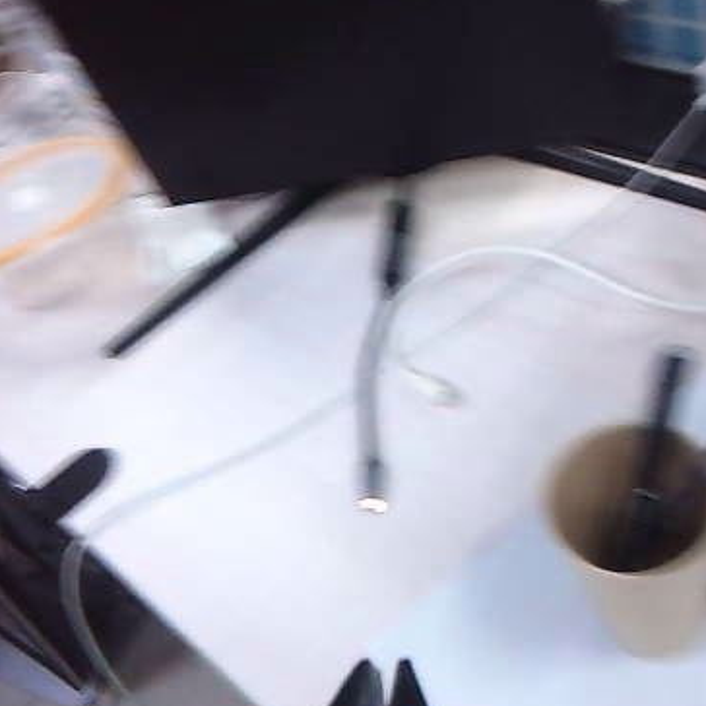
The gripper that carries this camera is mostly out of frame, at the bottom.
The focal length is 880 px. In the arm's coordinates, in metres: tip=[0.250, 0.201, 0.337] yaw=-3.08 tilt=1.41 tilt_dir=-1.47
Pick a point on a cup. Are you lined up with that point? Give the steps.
Cup: at (658, 608)
Where the gripper would land if it went straight down: below the image
Offset right in the image ≈ 0.028 m
Offset up in the image ≈ 0.149 m
Image right, in the arm's axes = (cos(yaw), sin(yaw)) = (cos(-3.08), sin(-3.08)) = (-0.998, -0.062)
Image up, in the arm's axes = (-sin(yaw), cos(yaw)) = (0.062, -0.998)
Move = offset right * image right + offset up * image up = 0.028 * (-0.998, -0.062) + 0.149 * (0.062, -0.998) = (-0.019, -0.150) m
Goal = tip + move = (0.250, 0.201) + (-0.019, -0.150) = (0.231, 0.051) m
Distance to move = sqrt((-0.019)^2 + (-0.150)^2) = 0.151 m
Lined up (within 0.02 m)? 0.151 >= 0.02, so no
